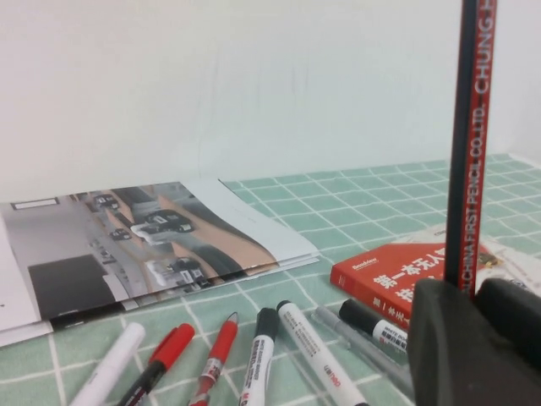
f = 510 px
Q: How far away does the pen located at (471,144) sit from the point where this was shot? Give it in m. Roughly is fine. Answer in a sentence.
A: The depth is 0.10 m.
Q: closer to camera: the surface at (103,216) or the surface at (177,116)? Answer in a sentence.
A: The surface at (103,216) sits closer.
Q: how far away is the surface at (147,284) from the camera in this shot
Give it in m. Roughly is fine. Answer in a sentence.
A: It's 0.40 m away.
